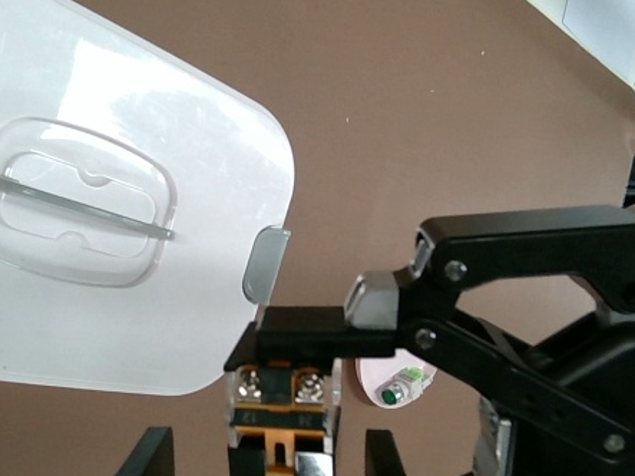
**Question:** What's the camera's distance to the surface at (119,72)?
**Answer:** 361 millimeters

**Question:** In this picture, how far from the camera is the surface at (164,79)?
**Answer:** 381 millimeters

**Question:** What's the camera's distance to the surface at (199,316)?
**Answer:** 420 millimeters

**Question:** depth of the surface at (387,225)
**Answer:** 764 millimeters

